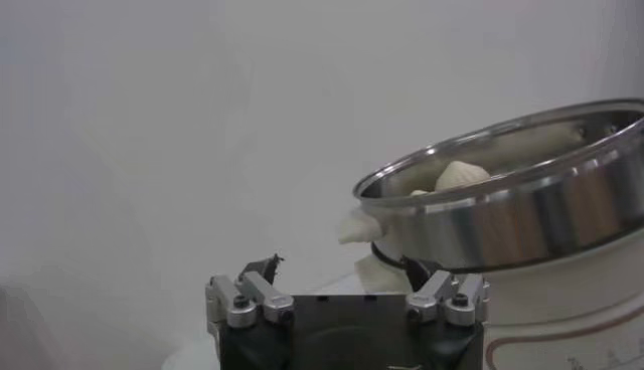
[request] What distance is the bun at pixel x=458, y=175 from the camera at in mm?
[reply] 431
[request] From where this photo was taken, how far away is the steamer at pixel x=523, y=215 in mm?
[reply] 257
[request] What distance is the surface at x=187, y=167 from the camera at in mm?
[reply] 620
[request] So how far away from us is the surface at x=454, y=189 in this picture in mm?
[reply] 272
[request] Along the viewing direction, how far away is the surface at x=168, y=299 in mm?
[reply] 643
